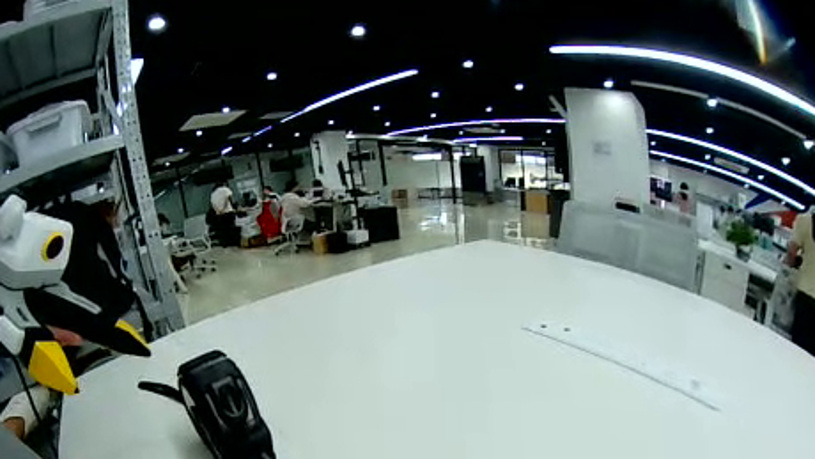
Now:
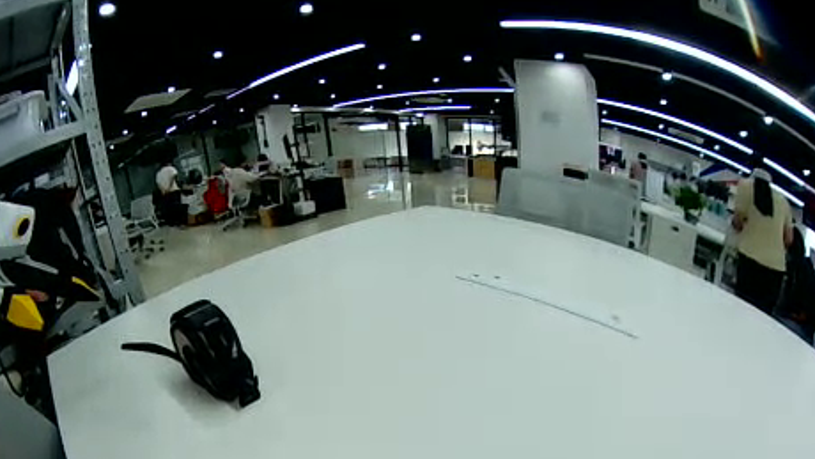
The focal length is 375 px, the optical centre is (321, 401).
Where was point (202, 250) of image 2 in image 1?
[254, 274]
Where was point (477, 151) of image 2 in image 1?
[530, 184]
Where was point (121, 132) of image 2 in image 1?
[176, 149]
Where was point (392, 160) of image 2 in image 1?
[446, 191]
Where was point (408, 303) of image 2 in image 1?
[465, 360]
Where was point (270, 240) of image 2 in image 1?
[322, 268]
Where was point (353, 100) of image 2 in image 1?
[407, 128]
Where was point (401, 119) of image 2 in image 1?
[454, 149]
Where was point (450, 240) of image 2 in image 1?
[511, 281]
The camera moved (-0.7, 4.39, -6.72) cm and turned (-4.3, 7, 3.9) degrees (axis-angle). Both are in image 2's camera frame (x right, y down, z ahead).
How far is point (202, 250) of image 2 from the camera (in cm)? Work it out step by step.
In image 1: (254, 274)
Lens distortion: too large to triangulate
Depth by eye ≈ 385.8 cm
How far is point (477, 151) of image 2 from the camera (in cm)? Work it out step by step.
In image 1: (530, 184)
Lens distortion: too large to triangulate
Depth by eye ≈ 487.7 cm
